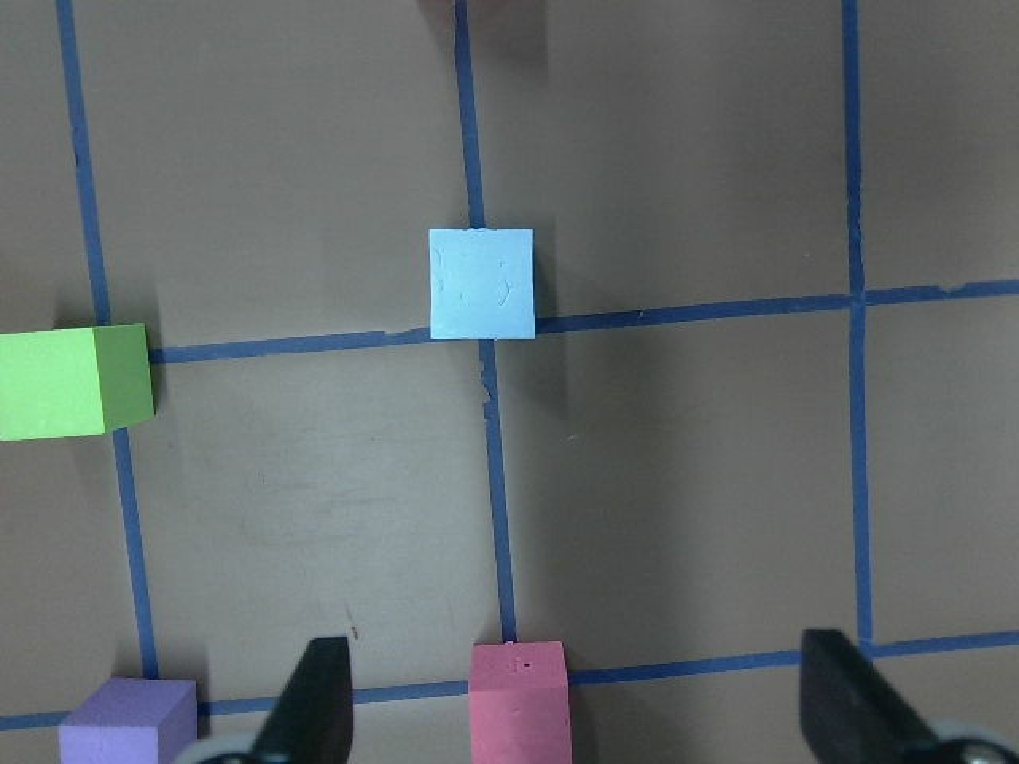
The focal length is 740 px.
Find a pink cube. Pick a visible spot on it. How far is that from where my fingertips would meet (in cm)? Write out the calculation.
Where the fingertips would meet: pixel (571, 649), depth ≈ 16.0 cm
Pink cube: pixel (519, 701), depth ≈ 43.7 cm
Forward = object depth - fingertip depth = 43.7 - 16.0 = 27.7 cm
Right of the fingertips ≈ -0.9 cm
Down from the fingertips ≈ 13.0 cm
Distance = √(forward² + right² + down²) = √(27.7² + (-0.9)² + 13.0²) = 30.6 cm
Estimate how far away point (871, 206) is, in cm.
46.9
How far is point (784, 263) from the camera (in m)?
0.472
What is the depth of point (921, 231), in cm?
47.2
